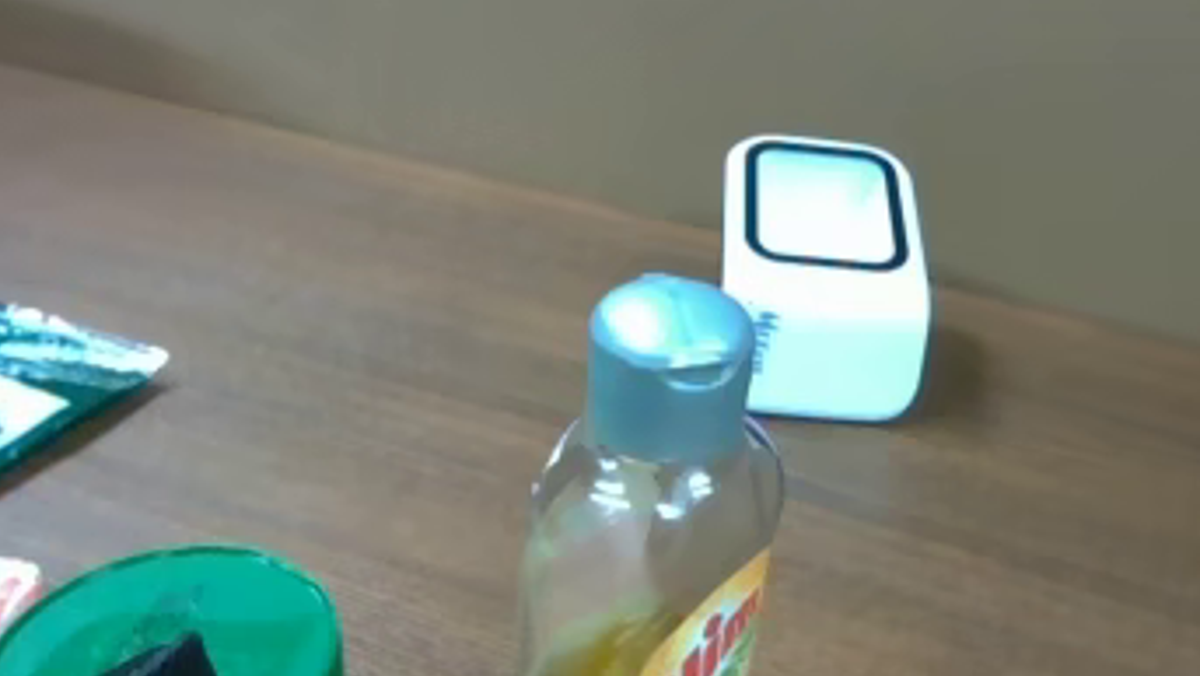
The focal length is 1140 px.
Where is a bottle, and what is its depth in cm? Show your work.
Position in the image: (655, 502)
Endpoints: (522, 586), (757, 622)
Size in the image = sqrt((757 - 522)^2 + (622 - 586)^2) = 238 px
Physical size: about 4.7 cm
Depth = focal length * physical size / size in the image = 1140 * 4.7 / 238 = 22.5 cm
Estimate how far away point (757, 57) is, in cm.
61.8
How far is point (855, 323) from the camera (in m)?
0.48
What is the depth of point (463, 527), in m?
0.40
